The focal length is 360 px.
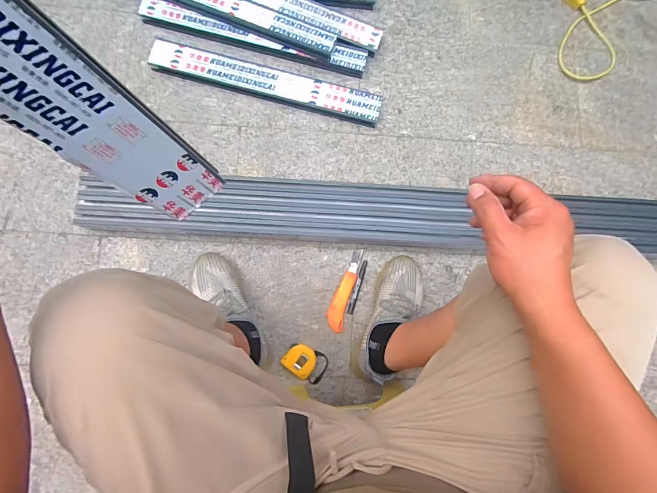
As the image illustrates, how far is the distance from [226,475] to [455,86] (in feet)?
3.28

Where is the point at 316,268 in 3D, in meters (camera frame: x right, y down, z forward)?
(-0.029, 0.051, 0.861)

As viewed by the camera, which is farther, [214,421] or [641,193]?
[641,193]

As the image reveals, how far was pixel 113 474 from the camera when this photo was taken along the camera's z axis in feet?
1.02

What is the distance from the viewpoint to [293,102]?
924 mm

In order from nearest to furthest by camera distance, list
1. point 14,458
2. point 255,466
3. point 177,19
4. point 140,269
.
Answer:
1. point 14,458
2. point 255,466
3. point 140,269
4. point 177,19

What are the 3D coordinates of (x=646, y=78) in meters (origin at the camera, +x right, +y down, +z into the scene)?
(0.890, -0.469, 1.011)

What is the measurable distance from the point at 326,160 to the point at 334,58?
0.27 meters

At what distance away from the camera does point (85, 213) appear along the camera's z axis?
32.43 inches

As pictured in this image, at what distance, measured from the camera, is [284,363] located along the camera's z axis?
792 mm

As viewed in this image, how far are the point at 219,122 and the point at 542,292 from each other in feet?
2.74

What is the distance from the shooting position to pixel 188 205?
45.4 cm

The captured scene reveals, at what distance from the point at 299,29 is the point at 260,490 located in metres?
0.95

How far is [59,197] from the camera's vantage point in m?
0.86

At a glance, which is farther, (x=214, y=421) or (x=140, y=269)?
(x=140, y=269)

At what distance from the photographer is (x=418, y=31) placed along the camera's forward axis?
0.99m

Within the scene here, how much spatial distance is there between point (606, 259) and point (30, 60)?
1.798ft

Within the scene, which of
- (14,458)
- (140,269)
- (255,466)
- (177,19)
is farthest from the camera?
(177,19)

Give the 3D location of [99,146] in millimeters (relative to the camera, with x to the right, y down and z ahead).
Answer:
(-214, -94, 339)

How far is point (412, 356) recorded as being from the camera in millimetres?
634

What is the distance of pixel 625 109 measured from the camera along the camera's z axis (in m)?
0.99

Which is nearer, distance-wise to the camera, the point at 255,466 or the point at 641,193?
the point at 255,466

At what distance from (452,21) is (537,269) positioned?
0.94 m
